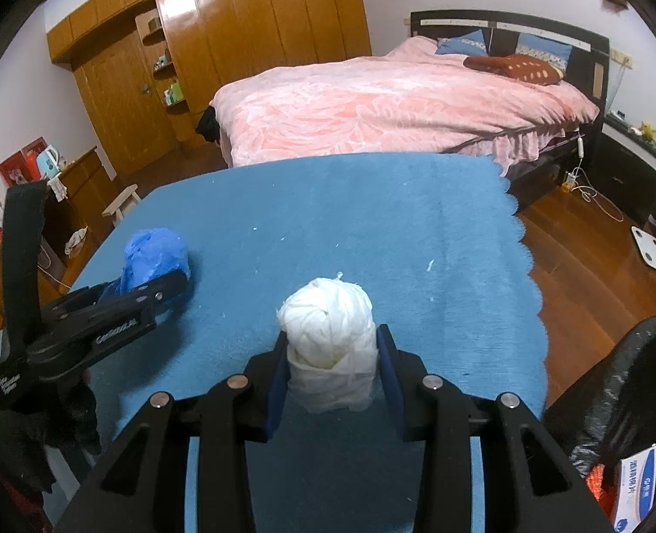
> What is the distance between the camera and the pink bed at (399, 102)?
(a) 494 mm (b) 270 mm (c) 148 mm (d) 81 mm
a
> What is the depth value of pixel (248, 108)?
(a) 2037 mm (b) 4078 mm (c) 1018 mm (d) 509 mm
d
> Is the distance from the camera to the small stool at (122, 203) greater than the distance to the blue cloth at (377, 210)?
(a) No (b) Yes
b
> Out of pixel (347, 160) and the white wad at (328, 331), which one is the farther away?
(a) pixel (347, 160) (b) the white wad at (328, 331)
a
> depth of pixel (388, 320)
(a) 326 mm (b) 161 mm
b
